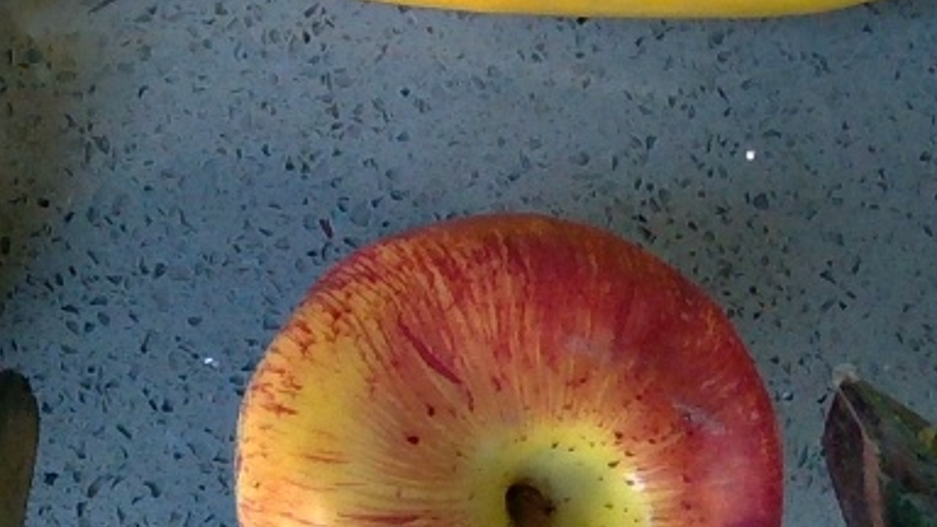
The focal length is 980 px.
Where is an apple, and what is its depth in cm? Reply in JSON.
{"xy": [511, 457], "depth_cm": 11.7}
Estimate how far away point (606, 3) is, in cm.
17.6
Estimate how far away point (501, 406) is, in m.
0.114
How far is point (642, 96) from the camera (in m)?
0.196
